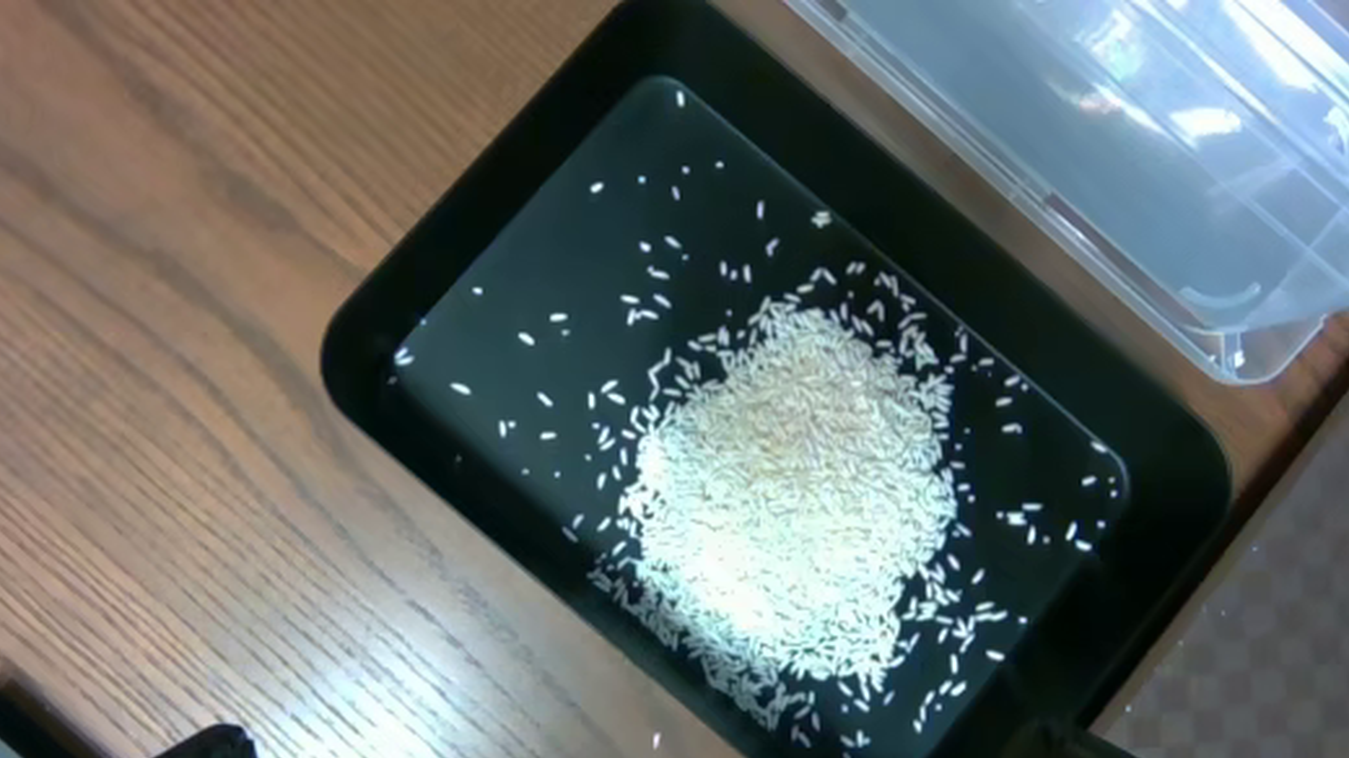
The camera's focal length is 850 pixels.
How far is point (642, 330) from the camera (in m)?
0.314
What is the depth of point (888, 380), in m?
0.317
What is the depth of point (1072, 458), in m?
0.319
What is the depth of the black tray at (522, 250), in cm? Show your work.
Real size: about 19.6 cm
Opposite edges: (610, 637), (966, 221)
Size in the image = sqrt((966 - 610)^2 + (637 - 221)^2) = 548 px
Distance = focal length * real size / size in the image = 850 * 19.6 / 548 = 30.4 cm
